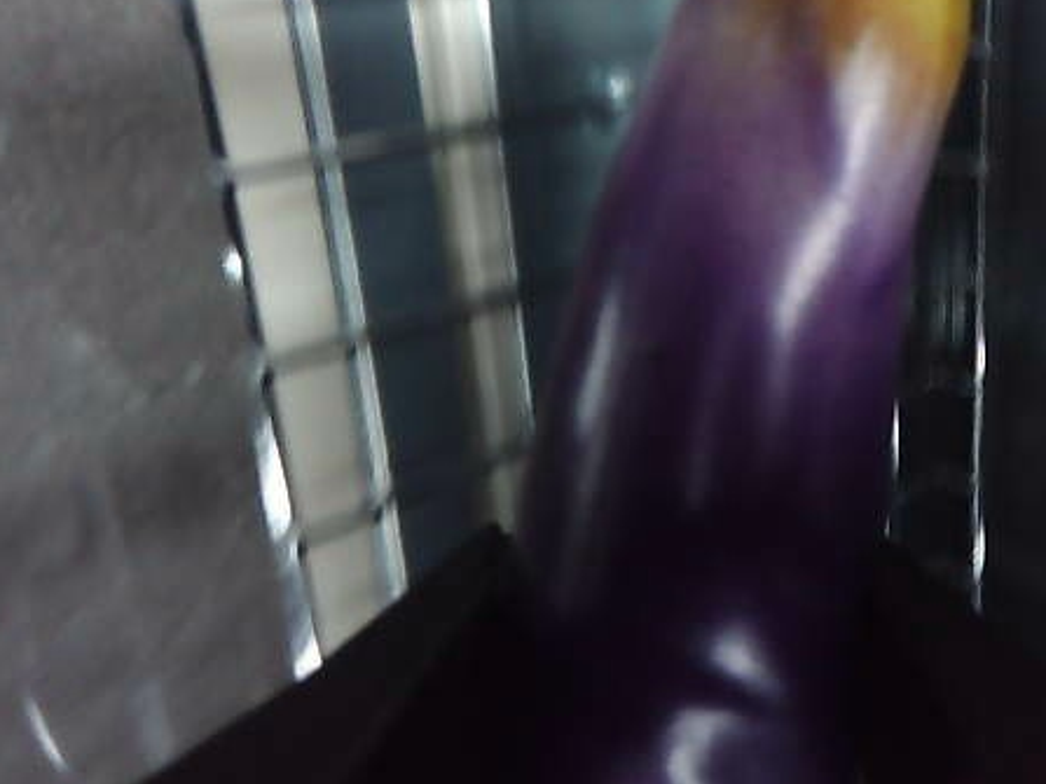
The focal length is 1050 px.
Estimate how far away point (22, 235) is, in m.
0.17
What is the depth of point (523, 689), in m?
0.10
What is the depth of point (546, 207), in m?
0.22
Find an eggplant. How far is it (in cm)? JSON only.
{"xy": [703, 504], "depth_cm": 9.2}
